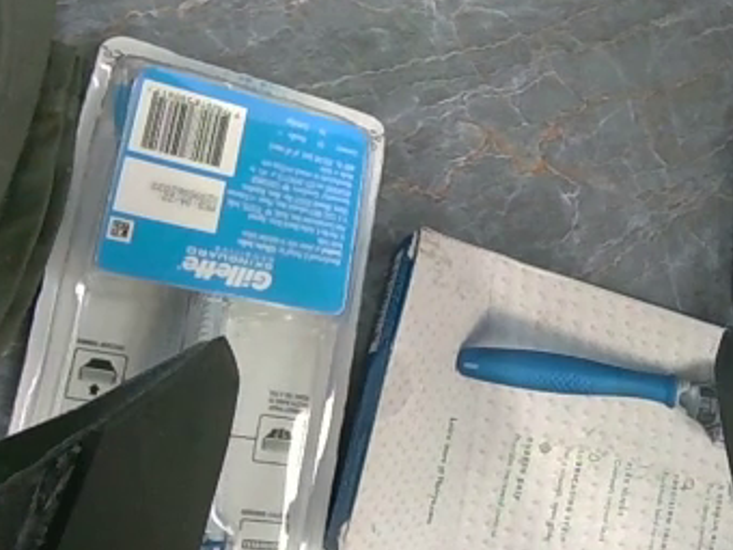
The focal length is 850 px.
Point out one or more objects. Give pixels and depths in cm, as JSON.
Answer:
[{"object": "blister pack", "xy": [201, 313], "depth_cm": 28.9}, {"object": "blue box", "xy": [578, 451], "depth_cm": 29.1}]

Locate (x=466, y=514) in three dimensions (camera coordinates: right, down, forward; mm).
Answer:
(34, 79, 280)

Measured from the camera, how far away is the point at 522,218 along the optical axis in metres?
0.35

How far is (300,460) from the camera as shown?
301 mm

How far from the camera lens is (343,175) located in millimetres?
301

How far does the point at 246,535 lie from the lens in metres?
0.29

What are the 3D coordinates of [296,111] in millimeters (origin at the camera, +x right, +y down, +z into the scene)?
(-24, -57, 299)

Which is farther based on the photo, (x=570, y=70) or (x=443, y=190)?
(x=570, y=70)

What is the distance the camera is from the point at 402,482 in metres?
0.28

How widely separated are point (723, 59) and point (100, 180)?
29.8 cm

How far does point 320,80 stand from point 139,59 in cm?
6.6

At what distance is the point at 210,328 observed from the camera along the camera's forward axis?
11.10 inches

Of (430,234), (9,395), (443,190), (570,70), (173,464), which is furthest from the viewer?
(570,70)

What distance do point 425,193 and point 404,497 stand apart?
0.12 metres

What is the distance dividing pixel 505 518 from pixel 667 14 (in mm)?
255

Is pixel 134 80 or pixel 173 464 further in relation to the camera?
pixel 134 80

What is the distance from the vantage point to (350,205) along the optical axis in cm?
30.0

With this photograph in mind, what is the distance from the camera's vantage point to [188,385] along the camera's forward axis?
13.1cm
